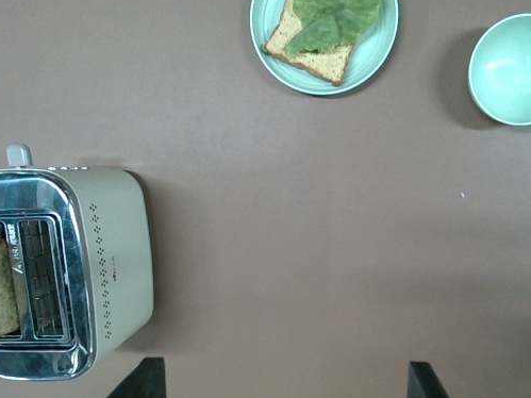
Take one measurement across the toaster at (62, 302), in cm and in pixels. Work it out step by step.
Real size ≈ 25.8 cm
Edge pixels: (56, 167), (66, 379)
Apparent size = sqrt((66 - 56)^2 + (379 - 167)^2) = 212 px
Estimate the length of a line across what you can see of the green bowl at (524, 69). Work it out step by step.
Real size ≈ 13.6 cm
Edge pixels: (524, 14), (524, 125)
Apparent size = 125 - 14 = 111 px
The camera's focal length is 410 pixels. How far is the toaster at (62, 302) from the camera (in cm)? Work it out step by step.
Depth = focal length * real size / apparent size = 410 * 25.8 / 212 = 49.9 cm
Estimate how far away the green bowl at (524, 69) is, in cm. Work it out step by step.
Depth = focal length * real size / apparent size = 410 * 13.6 / 111 = 50.2 cm
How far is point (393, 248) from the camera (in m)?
0.611
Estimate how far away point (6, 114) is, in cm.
62.2
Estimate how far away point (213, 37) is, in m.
0.585
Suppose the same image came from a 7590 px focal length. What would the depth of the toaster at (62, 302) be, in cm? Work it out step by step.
Depth = focal length * real size / apparent size = 7590 * 25.8 / 212 = 923.7 cm
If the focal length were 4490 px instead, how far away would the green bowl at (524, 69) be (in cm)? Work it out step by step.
Depth = focal length * real size / apparent size = 4490 * 13.6 / 111 = 550.1 cm
